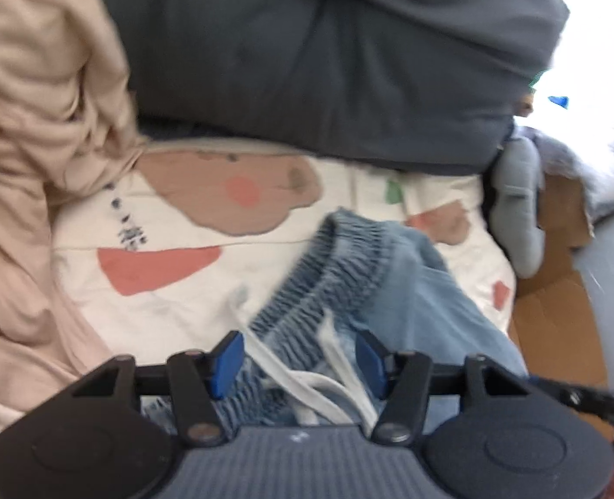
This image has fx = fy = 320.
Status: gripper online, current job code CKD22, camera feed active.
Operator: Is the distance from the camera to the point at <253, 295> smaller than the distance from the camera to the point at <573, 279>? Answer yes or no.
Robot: Yes
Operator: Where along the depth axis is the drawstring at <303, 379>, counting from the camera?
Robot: The picture puts the drawstring at <303, 379> at a depth of 0.192 m.
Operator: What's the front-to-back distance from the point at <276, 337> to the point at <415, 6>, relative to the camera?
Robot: The point at <415, 6> sits deeper in the scene than the point at <276, 337>, by 0.039 m.
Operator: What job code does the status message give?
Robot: CKD22
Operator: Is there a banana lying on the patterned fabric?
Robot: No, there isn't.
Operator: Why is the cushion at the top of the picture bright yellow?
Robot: The cushion at the top isn't yellow; it's dark grey.
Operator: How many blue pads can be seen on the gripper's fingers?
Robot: Two
